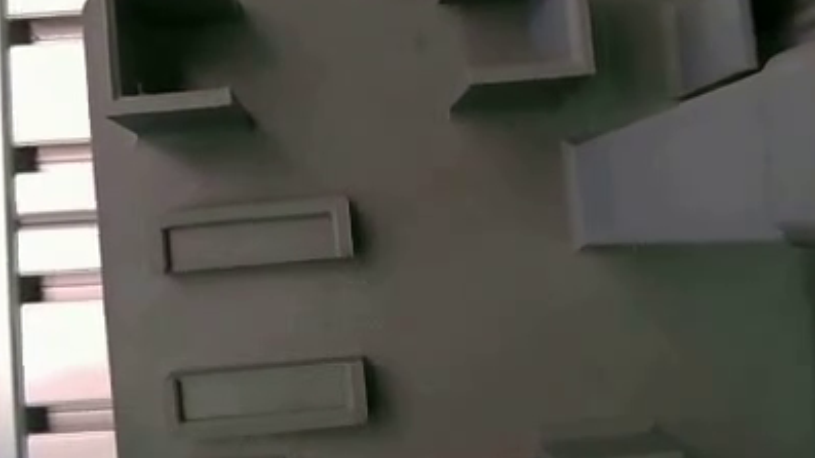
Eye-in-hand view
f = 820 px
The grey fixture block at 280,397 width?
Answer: 20 mm
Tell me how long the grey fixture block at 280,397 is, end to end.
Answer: 56 mm
